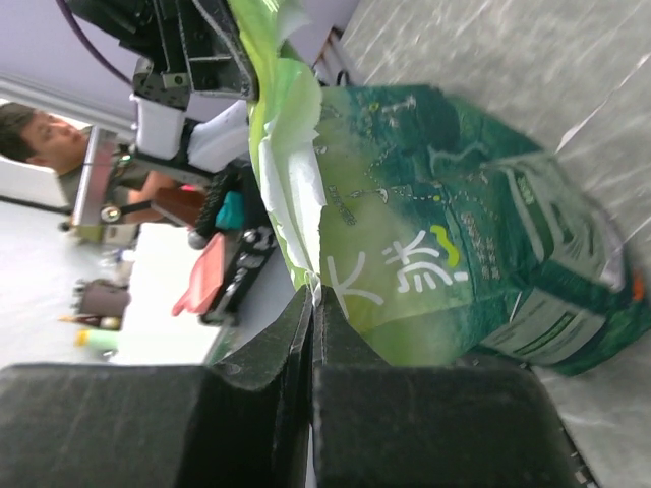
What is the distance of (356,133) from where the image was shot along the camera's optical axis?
8.70 inches

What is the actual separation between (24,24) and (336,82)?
52.6cm

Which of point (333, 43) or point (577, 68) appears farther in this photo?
point (333, 43)

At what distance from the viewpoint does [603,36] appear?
26.3 centimetres

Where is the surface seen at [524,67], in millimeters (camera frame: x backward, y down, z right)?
(-316, -139, 152)

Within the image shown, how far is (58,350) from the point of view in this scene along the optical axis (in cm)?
217.1

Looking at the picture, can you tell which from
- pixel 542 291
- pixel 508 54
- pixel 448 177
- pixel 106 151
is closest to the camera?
pixel 542 291

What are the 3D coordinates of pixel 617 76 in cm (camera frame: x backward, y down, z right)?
(-24.9, -10.4, 17.9)

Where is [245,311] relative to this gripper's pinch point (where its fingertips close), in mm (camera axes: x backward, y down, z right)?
(-639, 119, -167)

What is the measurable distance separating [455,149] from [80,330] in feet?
8.582

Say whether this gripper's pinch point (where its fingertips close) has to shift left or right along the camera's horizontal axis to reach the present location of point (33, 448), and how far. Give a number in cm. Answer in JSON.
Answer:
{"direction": "left", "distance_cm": 1.7}

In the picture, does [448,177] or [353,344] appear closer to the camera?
[353,344]

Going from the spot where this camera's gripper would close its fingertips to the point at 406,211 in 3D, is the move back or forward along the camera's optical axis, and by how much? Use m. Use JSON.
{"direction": "forward", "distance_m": 0.040}

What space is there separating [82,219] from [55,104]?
0.250 m

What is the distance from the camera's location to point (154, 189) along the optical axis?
3.033 feet

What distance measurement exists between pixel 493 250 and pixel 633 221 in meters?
0.109

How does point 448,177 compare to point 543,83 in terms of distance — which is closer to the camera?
point 448,177

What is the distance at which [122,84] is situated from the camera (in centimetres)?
75.8

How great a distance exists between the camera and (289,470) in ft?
0.238

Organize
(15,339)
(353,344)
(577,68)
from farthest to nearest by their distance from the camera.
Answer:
(15,339) > (577,68) > (353,344)

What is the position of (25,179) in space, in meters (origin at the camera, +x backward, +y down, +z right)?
(-2.459, -0.388, -1.912)

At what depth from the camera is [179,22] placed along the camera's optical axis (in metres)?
0.270

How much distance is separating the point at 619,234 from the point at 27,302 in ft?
9.285

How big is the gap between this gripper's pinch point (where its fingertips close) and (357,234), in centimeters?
4.2

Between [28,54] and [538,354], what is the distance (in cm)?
89.4

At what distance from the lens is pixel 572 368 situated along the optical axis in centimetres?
22.2

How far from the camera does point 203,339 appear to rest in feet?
3.042
